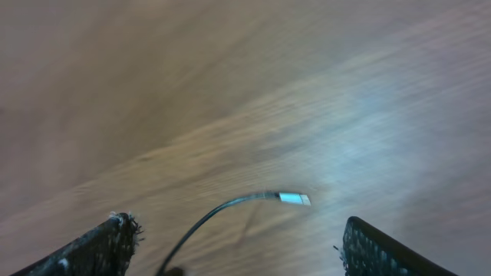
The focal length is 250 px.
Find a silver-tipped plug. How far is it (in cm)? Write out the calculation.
Position in the image: (288, 198)
Endpoints: (279, 197), (309, 200)
Apparent size = sqrt((309 - 279)**2 + (200 - 197)**2) = 30 px
True size ~ 3.9 cm
Depth = focal length * true size / apparent size = 250 * 3.9 / 30 = 32.5 cm
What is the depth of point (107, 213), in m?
0.499
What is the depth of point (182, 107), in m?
0.438
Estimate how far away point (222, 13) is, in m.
0.422
